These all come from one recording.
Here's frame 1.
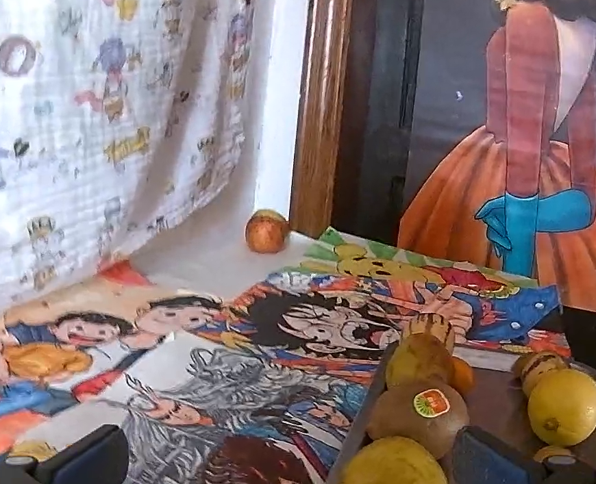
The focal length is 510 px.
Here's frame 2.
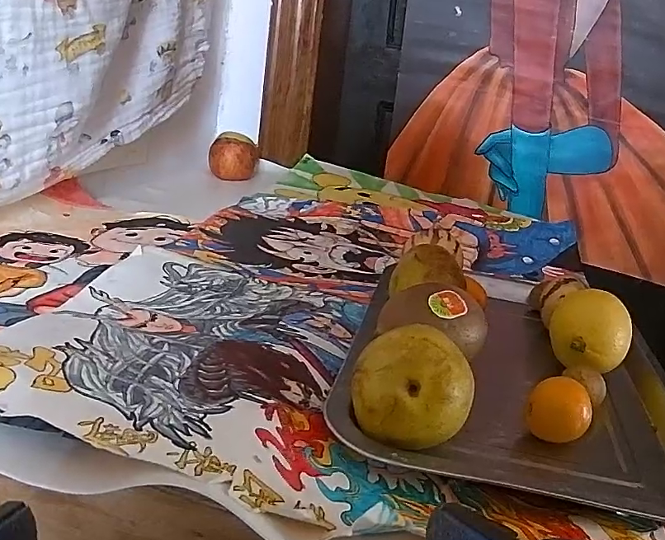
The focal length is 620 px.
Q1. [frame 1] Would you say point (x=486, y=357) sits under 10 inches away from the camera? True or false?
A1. false

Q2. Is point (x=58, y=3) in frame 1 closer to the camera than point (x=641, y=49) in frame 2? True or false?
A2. true

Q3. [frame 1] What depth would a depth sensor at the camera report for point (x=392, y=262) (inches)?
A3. 30.9 inches

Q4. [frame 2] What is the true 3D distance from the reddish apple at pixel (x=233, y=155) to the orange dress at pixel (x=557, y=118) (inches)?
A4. 23.2 inches

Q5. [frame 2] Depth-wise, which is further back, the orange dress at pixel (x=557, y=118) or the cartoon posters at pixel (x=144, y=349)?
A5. the orange dress

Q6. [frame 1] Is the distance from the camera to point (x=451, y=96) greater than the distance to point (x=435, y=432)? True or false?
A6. true

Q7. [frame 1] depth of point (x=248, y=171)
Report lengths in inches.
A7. 33.8 inches

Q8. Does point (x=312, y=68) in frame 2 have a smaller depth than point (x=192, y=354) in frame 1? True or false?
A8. false

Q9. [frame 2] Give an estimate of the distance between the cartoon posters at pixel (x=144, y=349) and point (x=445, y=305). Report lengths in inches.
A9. 6.1 inches

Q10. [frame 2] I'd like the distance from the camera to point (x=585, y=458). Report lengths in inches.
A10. 10.7 inches

